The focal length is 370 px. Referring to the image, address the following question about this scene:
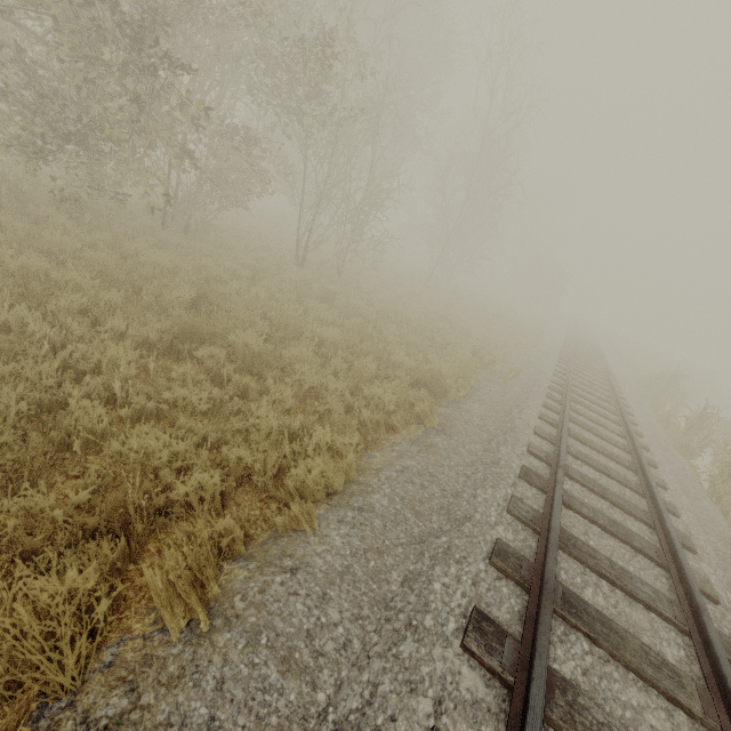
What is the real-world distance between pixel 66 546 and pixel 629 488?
769 cm

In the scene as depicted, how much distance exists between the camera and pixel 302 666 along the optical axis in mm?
2344

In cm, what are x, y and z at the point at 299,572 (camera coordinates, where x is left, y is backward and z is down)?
(52, -291, 165)

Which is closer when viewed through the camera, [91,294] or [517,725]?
[517,725]

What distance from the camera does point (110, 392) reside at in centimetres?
434

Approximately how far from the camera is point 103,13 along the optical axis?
20.9 ft

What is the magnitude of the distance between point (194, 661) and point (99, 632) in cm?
61

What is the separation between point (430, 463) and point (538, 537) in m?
1.51

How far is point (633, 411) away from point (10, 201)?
17.7 metres

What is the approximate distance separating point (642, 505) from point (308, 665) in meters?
6.03

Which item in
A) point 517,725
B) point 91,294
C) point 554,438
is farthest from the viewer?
point 554,438

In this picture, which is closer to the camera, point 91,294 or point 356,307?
point 91,294

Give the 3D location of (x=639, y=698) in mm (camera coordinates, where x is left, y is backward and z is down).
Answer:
(-2140, -2859, 2605)

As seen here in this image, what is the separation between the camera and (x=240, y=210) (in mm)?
20000

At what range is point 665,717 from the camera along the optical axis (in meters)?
2.80

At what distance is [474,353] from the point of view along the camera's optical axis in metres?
12.3

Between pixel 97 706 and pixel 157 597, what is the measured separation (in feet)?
1.70

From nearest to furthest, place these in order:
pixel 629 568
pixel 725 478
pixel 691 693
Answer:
pixel 691 693
pixel 629 568
pixel 725 478

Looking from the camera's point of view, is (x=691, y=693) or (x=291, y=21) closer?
(x=691, y=693)

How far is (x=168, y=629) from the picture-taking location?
92.4 inches

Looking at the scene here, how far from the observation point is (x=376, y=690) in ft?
7.53

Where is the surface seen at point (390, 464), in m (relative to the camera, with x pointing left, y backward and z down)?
(-0.31, -4.68, 1.26)

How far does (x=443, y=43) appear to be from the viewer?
78.0ft
